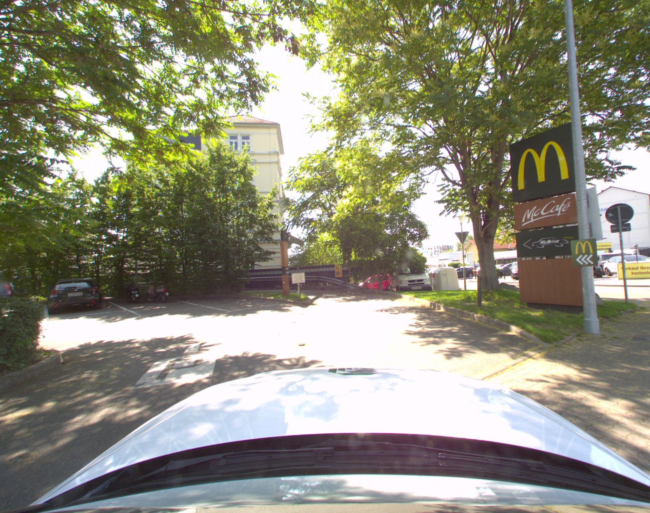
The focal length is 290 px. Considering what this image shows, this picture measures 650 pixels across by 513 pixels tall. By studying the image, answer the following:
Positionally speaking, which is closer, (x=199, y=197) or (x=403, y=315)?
(x=403, y=315)

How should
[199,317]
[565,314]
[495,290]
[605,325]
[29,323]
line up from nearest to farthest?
[29,323] → [605,325] → [565,314] → [495,290] → [199,317]

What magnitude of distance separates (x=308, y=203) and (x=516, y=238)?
1415 cm

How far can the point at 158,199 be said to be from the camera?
51.5ft

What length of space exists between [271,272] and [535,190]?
17.5 meters

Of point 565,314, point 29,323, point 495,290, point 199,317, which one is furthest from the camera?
point 199,317

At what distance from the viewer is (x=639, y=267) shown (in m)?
17.8

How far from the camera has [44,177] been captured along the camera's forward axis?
13.9ft

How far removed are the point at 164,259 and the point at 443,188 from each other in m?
15.1

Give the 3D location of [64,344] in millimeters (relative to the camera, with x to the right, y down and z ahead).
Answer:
(-6317, 2136, 7701)

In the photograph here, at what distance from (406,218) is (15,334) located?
15.9 m

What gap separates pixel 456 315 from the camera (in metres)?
7.62

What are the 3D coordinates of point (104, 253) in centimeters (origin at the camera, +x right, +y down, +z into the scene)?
(-1185, -14, 1692)

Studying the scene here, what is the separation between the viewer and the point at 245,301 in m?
14.9

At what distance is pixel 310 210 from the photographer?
20.1 metres

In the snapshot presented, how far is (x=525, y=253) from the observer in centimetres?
715

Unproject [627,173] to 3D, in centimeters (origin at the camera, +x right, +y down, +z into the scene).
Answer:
(814, -220, 717)

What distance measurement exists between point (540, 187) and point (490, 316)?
3.44 meters

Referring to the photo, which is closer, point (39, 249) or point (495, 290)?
point (39, 249)

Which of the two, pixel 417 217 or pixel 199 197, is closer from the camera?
pixel 199 197

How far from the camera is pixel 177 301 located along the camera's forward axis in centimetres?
1658

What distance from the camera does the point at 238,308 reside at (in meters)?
12.9

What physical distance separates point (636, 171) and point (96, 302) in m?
20.1
